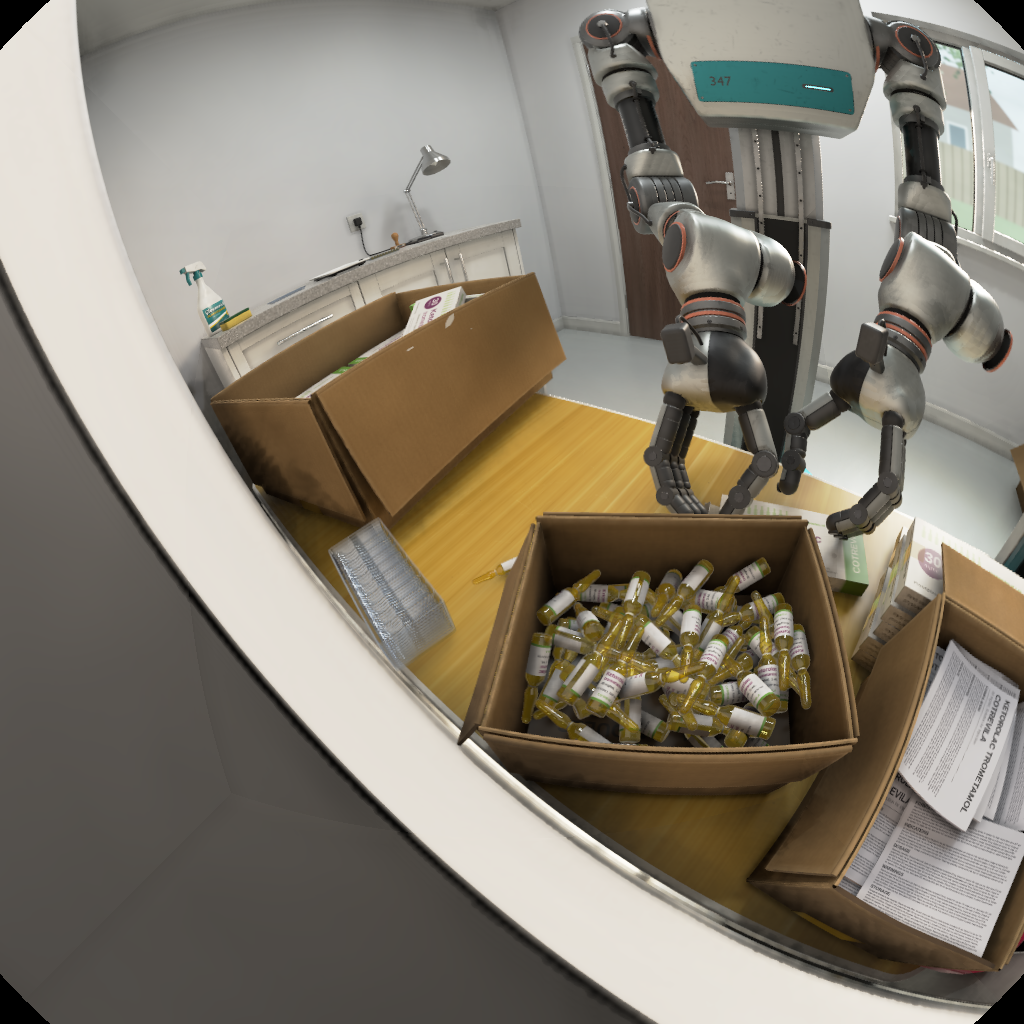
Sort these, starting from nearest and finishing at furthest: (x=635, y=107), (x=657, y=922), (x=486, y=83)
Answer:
1. (x=657, y=922)
2. (x=635, y=107)
3. (x=486, y=83)

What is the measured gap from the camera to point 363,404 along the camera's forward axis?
0.359 m

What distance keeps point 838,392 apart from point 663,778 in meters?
0.319

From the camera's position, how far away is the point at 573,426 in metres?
0.521

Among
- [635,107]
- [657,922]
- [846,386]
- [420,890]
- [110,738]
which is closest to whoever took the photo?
[657,922]

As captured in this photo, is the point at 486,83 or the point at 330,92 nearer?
the point at 330,92

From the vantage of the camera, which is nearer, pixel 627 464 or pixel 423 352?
pixel 423 352

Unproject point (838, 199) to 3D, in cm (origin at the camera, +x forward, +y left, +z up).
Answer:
(109.6, -150.7, 144.3)

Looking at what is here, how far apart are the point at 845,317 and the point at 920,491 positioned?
0.971 meters

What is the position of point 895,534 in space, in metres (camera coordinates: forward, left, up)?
(0.287, -0.379, -0.022)

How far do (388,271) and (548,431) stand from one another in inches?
44.52

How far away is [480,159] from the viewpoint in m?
1.796

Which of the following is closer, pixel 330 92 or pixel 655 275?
pixel 330 92

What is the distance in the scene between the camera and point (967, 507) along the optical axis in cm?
95.1

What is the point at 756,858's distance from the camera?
0.155 m

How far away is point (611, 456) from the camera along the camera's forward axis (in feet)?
1.508

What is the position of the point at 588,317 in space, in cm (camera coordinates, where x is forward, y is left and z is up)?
(265.5, -53.4, 135.8)

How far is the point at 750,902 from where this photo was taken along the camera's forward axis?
0.443 ft

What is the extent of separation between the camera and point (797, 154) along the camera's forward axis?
1.461ft

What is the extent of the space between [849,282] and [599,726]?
2.307m

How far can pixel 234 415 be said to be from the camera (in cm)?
42.8

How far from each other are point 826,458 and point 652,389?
92.2 centimetres

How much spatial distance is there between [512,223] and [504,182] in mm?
943
